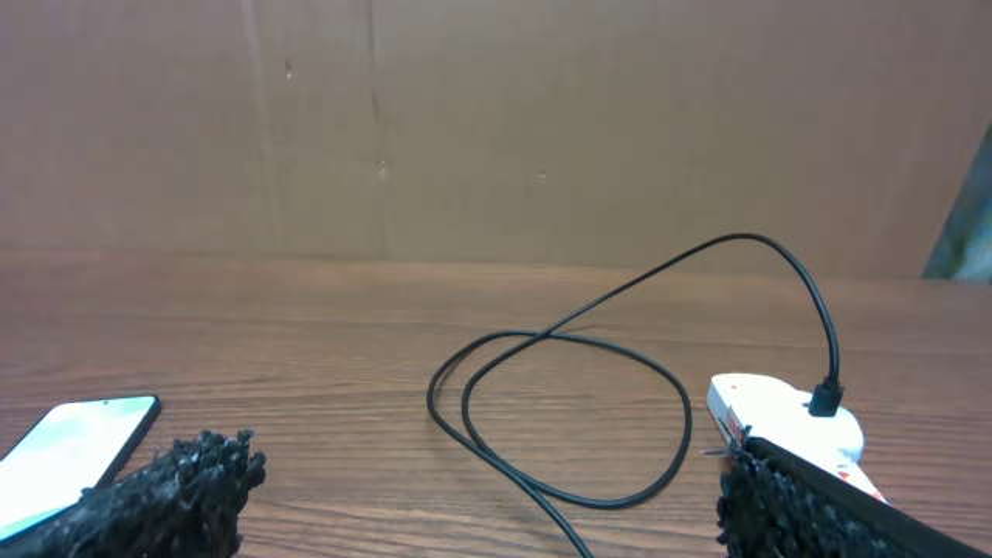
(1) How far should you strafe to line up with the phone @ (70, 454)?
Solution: Approximately 0.275 m to the left.
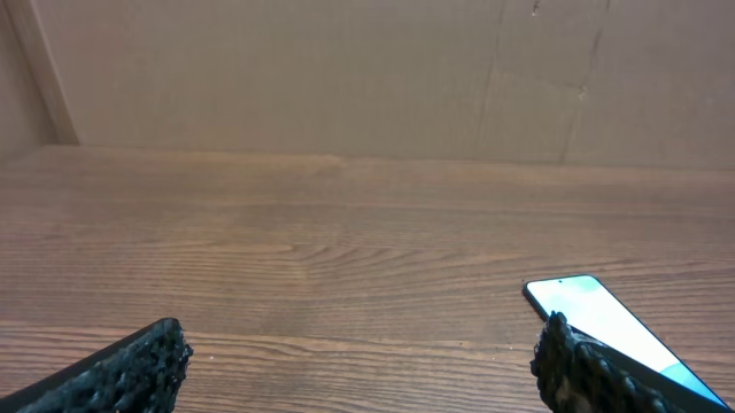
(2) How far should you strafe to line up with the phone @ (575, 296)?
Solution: Approximately 0.187 m to the right.
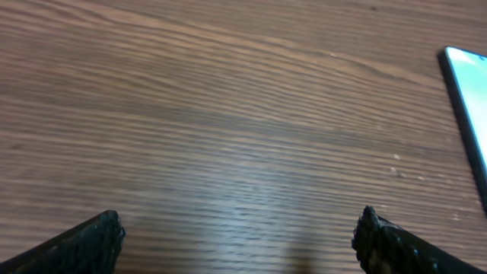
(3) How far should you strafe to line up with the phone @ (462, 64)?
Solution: Approximately 0.190 m to the right.
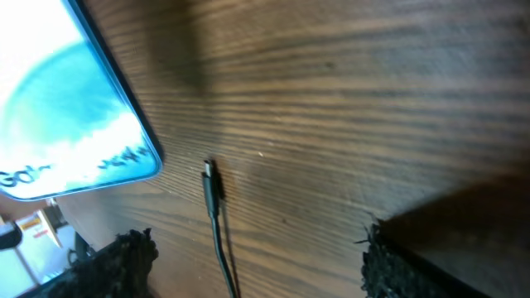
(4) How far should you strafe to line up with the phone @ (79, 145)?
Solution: Approximately 0.072 m to the left.
